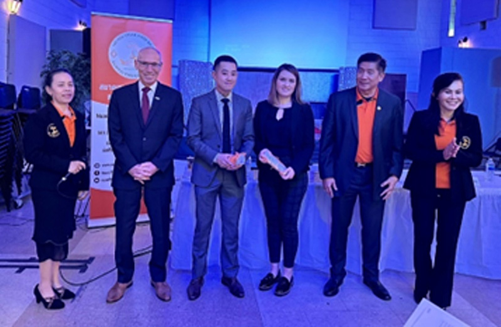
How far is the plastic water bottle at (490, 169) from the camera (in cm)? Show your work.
Edge pixels: (490, 157), (490, 180)
True size ~ 19.5 cm
Size in the image = 180 - 157 = 23 px
Focal length ~ 440 px
Distance from the camera = focal length * true size / size in the image = 440 * 19.5 / 23 = 373.0 cm
